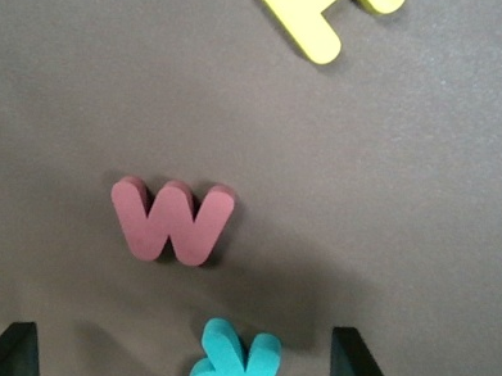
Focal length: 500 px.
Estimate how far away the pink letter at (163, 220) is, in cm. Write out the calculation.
Actual span ≈ 3.1 cm
Edge pixels: (118, 216), (223, 227)
Apparent span = √((223 − 118)² + (227 − 216)²) = 106 px
Distance = focal length × actual span / apparent span = 500 × 3.1 / 106 = 14.6 cm
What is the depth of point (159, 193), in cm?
14.4
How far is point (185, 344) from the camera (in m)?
0.164
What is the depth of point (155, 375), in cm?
16.8
